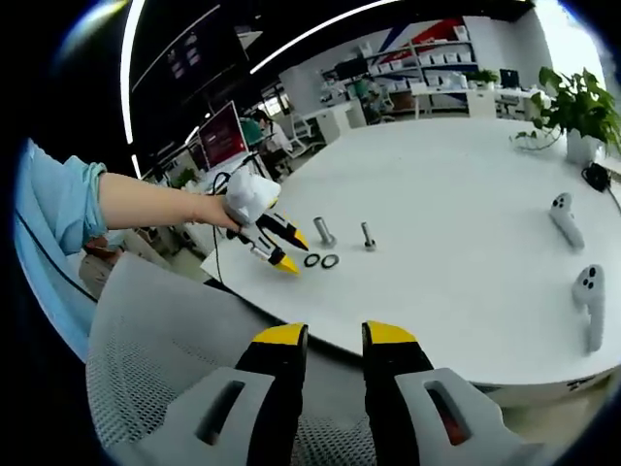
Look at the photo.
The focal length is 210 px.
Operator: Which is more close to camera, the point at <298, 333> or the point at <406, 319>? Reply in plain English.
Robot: The nearer one is the point at <298, 333>.
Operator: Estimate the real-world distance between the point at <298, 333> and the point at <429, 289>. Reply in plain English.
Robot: Close to 23.6 cm.
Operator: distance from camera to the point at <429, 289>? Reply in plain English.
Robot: I'd estimate 26.3 cm.
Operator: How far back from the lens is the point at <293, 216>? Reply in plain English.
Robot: That's 58.5 cm.
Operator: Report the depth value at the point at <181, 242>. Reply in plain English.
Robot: 311.2 cm from the camera.
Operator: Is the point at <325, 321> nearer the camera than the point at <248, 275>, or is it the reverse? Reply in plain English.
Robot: Looks like the point at <325, 321>.
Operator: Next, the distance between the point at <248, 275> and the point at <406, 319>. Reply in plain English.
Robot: It comes to 35.4 cm.
